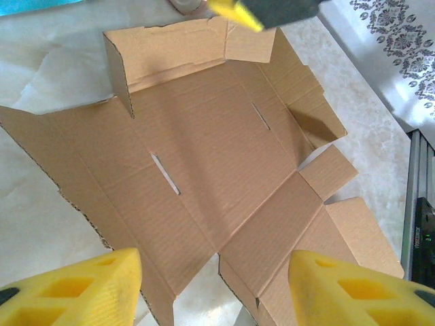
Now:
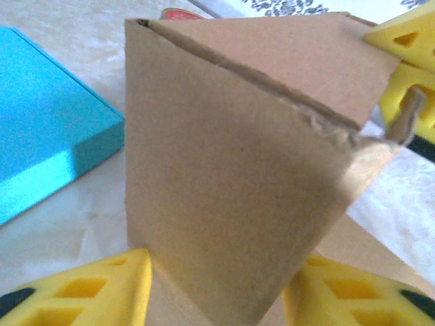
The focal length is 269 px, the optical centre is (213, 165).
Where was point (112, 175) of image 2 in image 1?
[79, 19]
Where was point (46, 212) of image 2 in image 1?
[12, 27]
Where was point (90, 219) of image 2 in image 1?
[53, 46]
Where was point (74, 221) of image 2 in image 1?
[38, 42]
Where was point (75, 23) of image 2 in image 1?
out of view
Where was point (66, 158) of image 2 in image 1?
out of view
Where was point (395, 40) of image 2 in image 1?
out of view
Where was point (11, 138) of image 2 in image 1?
out of view
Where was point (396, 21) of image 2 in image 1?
out of view
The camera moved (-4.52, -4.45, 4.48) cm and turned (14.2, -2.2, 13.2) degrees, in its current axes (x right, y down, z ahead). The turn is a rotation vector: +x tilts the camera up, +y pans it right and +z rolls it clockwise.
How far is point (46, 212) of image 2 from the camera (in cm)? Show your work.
In image 1: (12, 27)
Lens distortion: small
Without the rotation = (12, 27) rotated by (-14.2, 2.2, -13.2) degrees = (24, 147)
Parallax in y = 147 - 212 = -65 px
Pixels from centre = 147 - 165 = -18 px
Depth = (focal length * move down - pixels from centre * move ahead) / parallax = (269 * (-4.45) - (-18) * 4.48) / (-65) = (-1197.05 - (-80.64)) / (-65) = -1116.41 / (-65) = 17.2 cm
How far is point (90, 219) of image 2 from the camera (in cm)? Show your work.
In image 1: (53, 46)
Lens distortion: small
Without the rotation = (53, 46) rotated by (-14.2, 2.2, -13.2) degrees = (61, 155)
Parallax in y = 155 - 219 = -64 px
Pixels from centre = 155 - 165 = -10 px
Depth = (focal length * move down - pixels from centre * move ahead) / parallax = (269 * (-4.45) - (-10) * 4.48) / (-64) = (-1197.05 - (-44.8)) / (-64) = -1152.25 / (-64) = 18.0 cm
